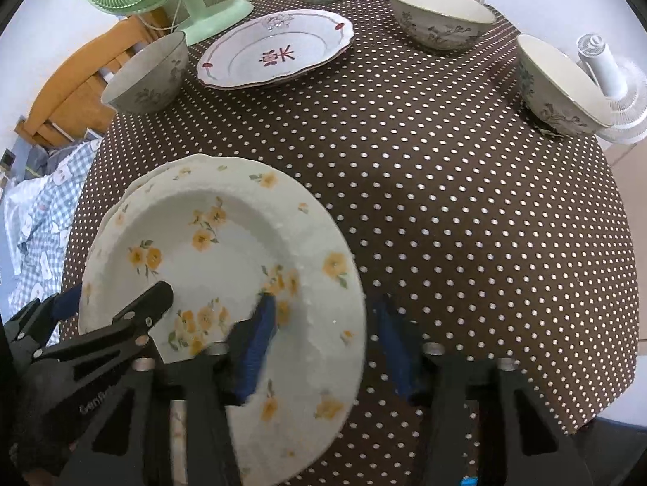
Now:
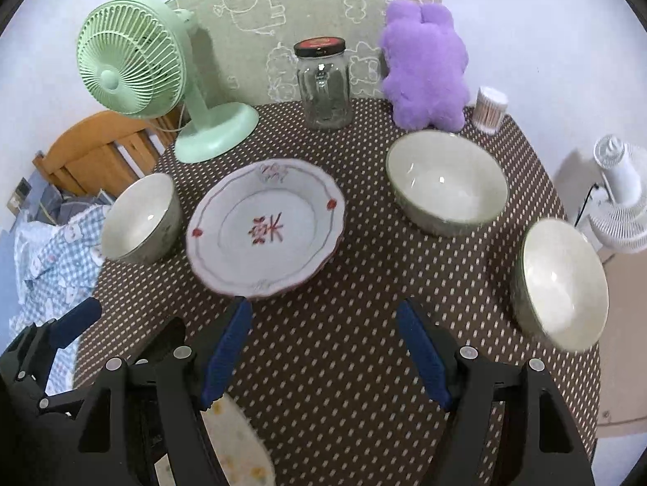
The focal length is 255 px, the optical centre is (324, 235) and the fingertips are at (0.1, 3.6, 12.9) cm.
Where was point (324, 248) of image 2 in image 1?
[339, 44]
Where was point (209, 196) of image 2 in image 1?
[217, 43]
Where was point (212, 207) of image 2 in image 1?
[220, 50]
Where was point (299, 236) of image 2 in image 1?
[311, 53]
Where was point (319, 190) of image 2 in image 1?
[325, 23]
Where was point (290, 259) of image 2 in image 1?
[304, 66]
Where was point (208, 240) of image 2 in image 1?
[218, 70]
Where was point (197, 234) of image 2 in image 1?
[207, 66]
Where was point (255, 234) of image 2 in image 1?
[266, 60]
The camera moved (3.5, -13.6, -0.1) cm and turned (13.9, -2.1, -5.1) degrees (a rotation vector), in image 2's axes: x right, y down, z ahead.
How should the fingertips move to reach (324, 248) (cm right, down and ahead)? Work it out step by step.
Match in image 1: (339, 44)
Lens distortion: too large to triangulate
Estimated depth ≈ 22.5 cm
Right of the camera = (x - centre x) × depth / focal length = (324 - 324) × 22.5 / 255 = 0.0 cm
Down from the camera = (y - centre y) × depth / focal length = (248 - 235) × 22.5 / 255 = 1.1 cm
Offset = (right, down, depth) - fingertips = (0.0, 1.1, 22.5) - (0.1, 3.6, 12.9) = (-0.1, -2.5, 9.6) cm
Between the fingers? no
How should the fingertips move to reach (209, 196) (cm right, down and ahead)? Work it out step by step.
Match in image 1: (217, 43)
Lens distortion: too large to triangulate
Estimated depth ≈ 28.0 cm
Right of the camera ≈ -13.7 cm
Down from the camera ≈ -4.6 cm
Offset = (right, down, depth) - fingertips = (-13.7, -4.6, 28.0) - (0.1, 3.6, 12.9) = (-13.8, -8.2, 15.1) cm
Between the fingers? no
